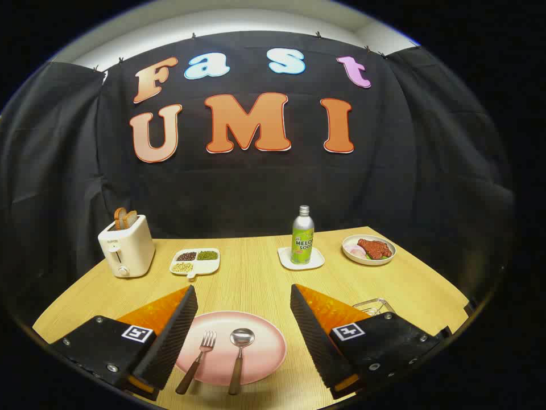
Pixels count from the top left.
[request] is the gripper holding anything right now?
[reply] No, the jaws are open with nothing between them being gripped.
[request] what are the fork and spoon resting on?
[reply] They're resting on the pink plate.
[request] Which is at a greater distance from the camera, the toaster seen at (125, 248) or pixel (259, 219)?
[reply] pixel (259, 219)
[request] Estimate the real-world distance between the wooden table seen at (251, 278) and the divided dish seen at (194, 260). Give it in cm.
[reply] approximately 18.9 centimetres
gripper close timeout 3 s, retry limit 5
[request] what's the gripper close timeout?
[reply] 3 s
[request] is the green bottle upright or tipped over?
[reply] upright
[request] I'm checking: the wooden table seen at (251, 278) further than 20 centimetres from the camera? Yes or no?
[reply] yes
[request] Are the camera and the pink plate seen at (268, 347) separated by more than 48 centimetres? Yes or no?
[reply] no
